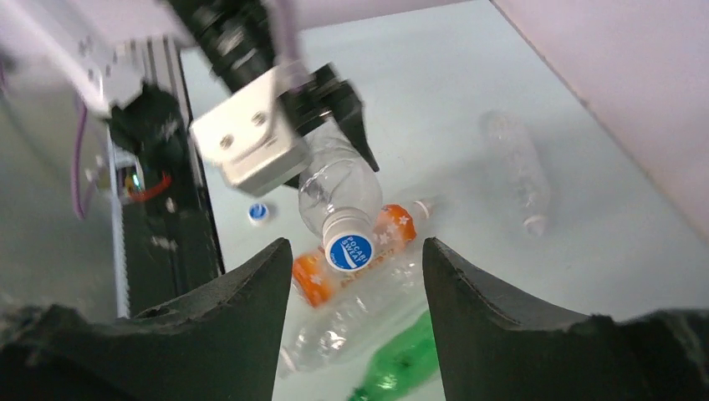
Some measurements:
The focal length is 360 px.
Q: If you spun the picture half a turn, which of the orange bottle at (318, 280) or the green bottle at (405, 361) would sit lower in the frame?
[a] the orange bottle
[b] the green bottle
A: a
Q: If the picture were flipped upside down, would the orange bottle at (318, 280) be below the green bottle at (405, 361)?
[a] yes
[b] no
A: a
